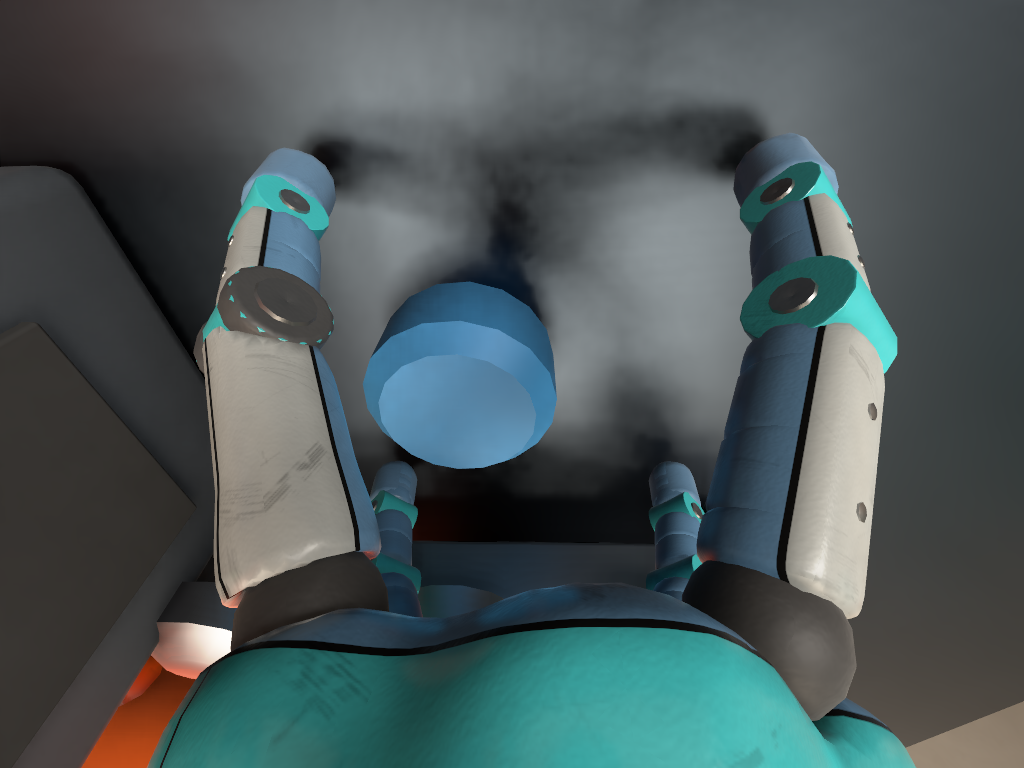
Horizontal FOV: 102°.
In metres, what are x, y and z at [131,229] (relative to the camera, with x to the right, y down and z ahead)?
(-0.104, -0.042, 0.114)

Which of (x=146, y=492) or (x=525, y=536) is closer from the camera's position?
(x=146, y=492)

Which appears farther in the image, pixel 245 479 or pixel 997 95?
pixel 997 95

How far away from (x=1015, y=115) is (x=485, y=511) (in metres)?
0.199

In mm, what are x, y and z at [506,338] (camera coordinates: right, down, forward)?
(-1, -12, 106)

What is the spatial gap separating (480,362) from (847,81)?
0.100 meters

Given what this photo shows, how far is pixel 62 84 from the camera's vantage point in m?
0.093

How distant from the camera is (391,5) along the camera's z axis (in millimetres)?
83

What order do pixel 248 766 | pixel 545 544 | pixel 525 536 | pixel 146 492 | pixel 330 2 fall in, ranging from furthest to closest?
pixel 525 536
pixel 545 544
pixel 146 492
pixel 330 2
pixel 248 766

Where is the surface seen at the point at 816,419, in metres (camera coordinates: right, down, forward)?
(0.034, 0.004, 0.047)

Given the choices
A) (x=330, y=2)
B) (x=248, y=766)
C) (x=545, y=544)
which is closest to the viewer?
(x=248, y=766)

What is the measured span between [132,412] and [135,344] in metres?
0.019

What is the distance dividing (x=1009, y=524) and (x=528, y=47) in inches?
10.93

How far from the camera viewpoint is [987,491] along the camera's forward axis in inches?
6.84

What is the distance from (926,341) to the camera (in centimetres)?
12.9

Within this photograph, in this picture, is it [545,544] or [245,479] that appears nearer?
[245,479]

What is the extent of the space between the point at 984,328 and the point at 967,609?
0.735ft

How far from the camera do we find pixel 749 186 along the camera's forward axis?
82 millimetres

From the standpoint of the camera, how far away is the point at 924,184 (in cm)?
10.1

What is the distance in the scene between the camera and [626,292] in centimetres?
12.1

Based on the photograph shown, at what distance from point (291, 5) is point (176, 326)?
0.324 ft

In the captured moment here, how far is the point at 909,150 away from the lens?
97 millimetres

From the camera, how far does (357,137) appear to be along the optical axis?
9.8cm
